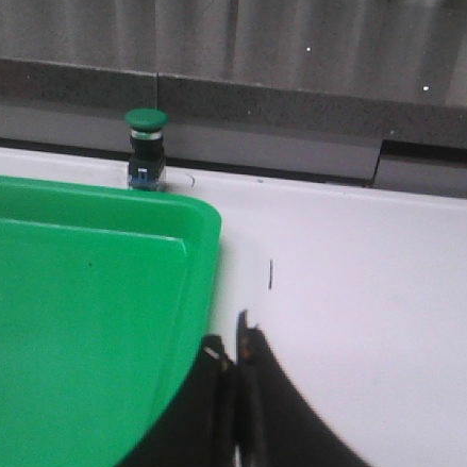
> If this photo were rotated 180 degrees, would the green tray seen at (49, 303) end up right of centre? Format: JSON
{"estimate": "yes"}
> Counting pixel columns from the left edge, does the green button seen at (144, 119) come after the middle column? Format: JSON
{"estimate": "no"}
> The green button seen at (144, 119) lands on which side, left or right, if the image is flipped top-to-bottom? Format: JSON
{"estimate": "left"}
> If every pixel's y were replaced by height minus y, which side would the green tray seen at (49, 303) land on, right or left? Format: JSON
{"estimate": "left"}
